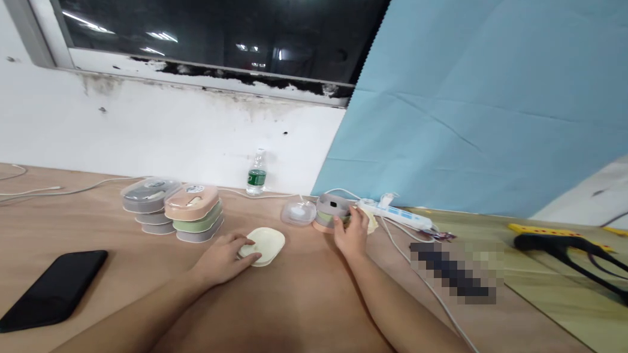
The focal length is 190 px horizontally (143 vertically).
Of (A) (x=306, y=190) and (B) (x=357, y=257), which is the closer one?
(B) (x=357, y=257)

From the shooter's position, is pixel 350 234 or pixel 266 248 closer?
pixel 266 248

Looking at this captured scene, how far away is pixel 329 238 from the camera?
1.752 feet

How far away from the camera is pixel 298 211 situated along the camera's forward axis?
23.22 inches

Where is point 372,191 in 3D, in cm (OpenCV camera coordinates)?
(22.2, 8.4, 83.0)

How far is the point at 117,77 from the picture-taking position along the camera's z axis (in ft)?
1.48

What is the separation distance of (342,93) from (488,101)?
0.41 meters

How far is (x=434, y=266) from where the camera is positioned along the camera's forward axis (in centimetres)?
55.4

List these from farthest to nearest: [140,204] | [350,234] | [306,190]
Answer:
[306,190]
[350,234]
[140,204]

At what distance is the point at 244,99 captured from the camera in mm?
540

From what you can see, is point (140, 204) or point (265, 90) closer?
point (140, 204)

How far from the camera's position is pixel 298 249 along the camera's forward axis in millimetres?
457

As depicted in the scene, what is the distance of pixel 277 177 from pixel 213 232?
35.4 centimetres

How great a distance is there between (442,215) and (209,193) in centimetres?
90.5

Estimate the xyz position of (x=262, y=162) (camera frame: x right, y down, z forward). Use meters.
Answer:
(-0.177, -0.064, 0.635)

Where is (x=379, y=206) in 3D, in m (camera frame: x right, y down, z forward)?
(0.226, 0.147, 0.761)

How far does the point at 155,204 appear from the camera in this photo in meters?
0.34

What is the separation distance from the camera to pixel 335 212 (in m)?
0.52

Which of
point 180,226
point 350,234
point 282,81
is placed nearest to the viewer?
point 180,226

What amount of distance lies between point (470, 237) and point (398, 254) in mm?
325

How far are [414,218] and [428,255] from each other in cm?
20.2

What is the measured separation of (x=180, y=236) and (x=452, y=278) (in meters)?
0.67

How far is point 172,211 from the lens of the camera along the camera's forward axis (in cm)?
34.1
